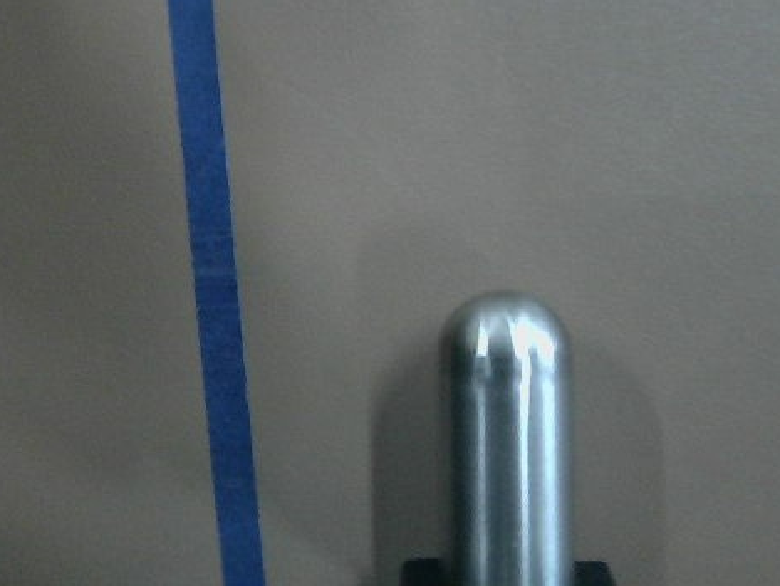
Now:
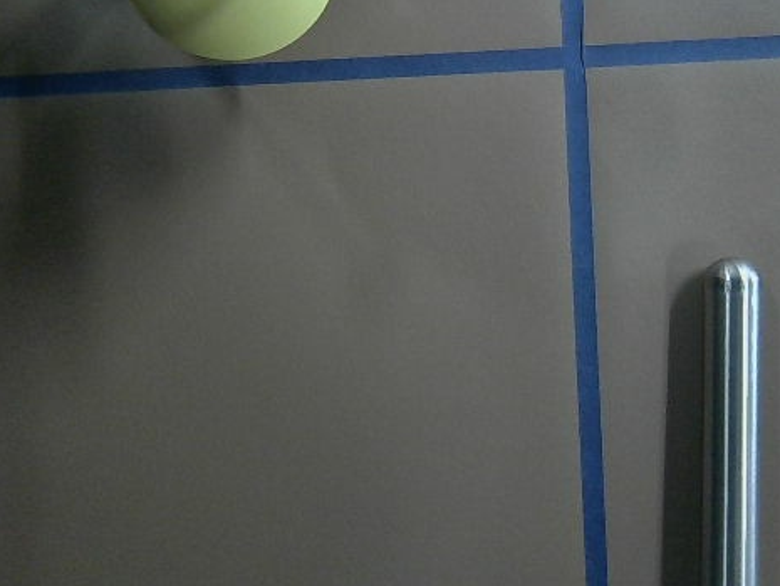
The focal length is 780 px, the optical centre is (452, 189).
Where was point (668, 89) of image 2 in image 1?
out of view
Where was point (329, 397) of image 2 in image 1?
out of view
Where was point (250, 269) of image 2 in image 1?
out of view
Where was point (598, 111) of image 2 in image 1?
out of view
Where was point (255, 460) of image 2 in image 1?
out of view
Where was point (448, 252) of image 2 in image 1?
out of view
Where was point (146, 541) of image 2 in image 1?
out of view
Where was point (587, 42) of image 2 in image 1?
out of view
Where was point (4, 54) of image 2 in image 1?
out of view
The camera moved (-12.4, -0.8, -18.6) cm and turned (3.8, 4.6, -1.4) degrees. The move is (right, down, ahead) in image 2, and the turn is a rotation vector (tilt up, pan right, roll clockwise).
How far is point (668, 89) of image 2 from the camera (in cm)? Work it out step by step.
In image 1: out of view, so can't triangulate
Depth by eye ≈ 34.6 cm
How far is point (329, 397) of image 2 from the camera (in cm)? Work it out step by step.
In image 1: out of view, so can't triangulate
Depth by eye ≈ 35.6 cm
